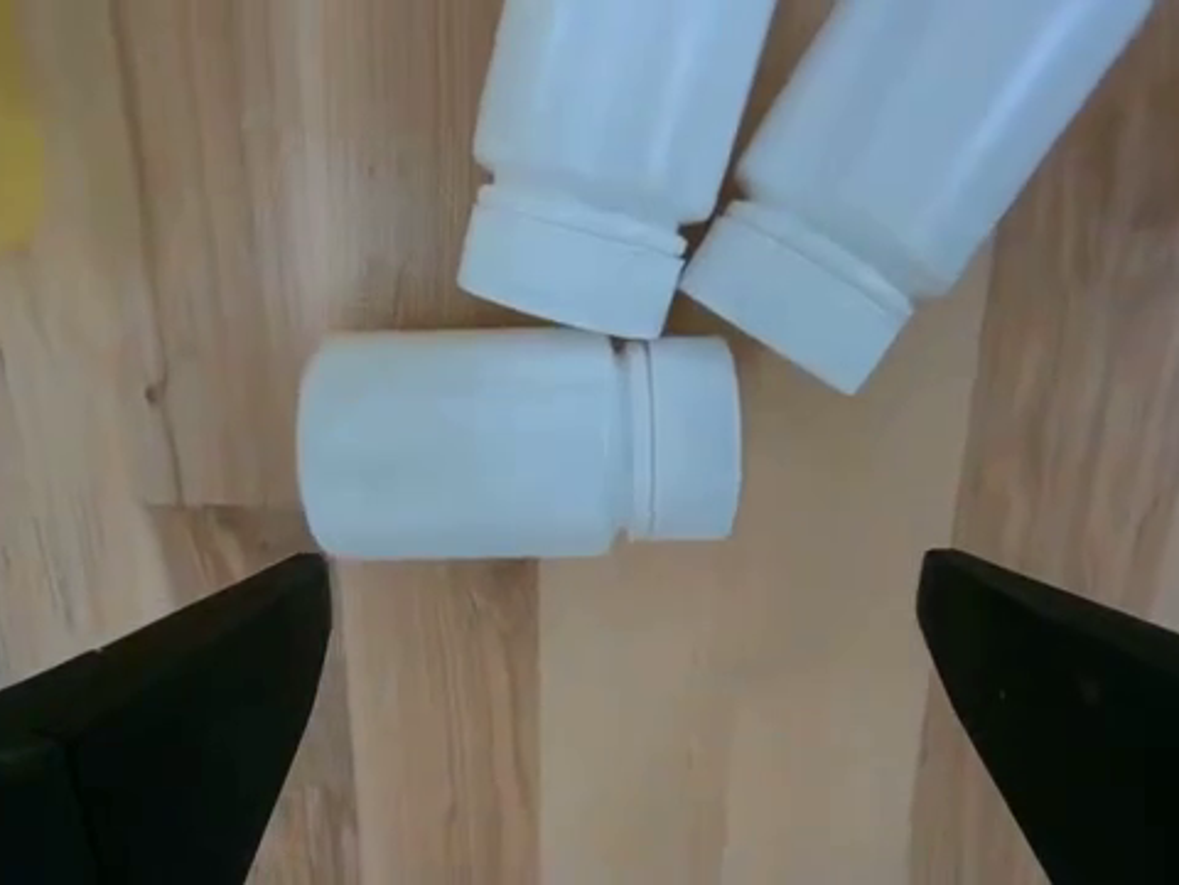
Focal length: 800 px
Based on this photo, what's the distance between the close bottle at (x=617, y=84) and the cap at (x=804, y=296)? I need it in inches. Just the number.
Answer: 1.6
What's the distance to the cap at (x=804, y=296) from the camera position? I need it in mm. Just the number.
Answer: 122
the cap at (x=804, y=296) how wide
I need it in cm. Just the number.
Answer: 1.8
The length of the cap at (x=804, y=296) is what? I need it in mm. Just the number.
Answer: 33
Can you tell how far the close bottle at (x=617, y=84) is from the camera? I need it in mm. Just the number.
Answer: 111
